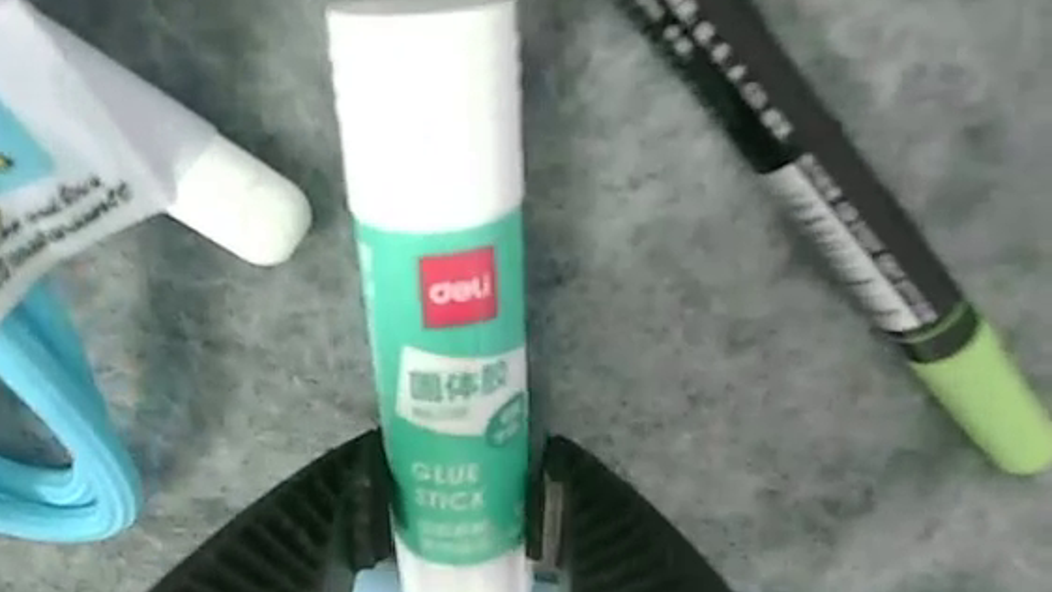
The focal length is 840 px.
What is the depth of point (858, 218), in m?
0.103
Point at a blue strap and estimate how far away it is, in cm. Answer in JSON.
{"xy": [87, 486], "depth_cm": 12.3}
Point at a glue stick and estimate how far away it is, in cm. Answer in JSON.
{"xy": [435, 257], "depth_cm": 10.0}
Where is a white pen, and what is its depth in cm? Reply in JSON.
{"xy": [229, 201], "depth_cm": 10.4}
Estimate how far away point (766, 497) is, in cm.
13.2
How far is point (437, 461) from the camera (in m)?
0.112
